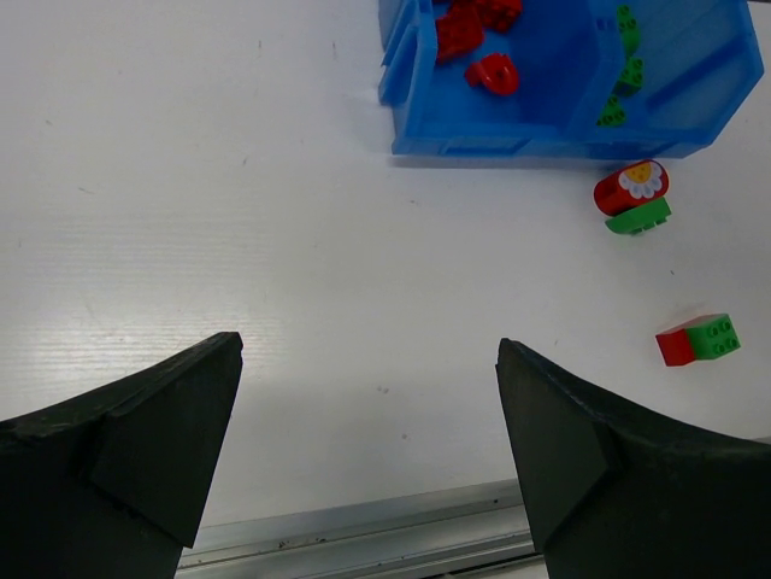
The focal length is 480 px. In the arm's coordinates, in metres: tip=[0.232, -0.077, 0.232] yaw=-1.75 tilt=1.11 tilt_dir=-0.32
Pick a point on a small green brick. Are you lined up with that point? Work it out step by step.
Small green brick: at (713, 338)
Spot straight below the gripper: (298, 374)
Gap right in the picture ≈ 0.365 m
Gap up in the picture ≈ 0.036 m
Picture right, in the arm's axes = (cos(yaw), sin(yaw)) = (cos(-1.75), sin(-1.75)) = (-0.178, -0.984)
Picture up, in the arm's axes = (-sin(yaw), cos(yaw)) = (0.984, -0.178)
Move = gap right · picture right + gap up · picture up = 0.365 · (-0.178, -0.984) + 0.036 · (0.984, -0.178) = (-0.030, -0.366) m
New position = tip + move = (0.232, -0.077) + (-0.030, -0.366) = (0.202, -0.443) m
Length of the move = √((-0.030)² + (-0.366)²) = 0.367 m
Lined up (within 0.02 m)? 0.367 ≥ 0.02, so no
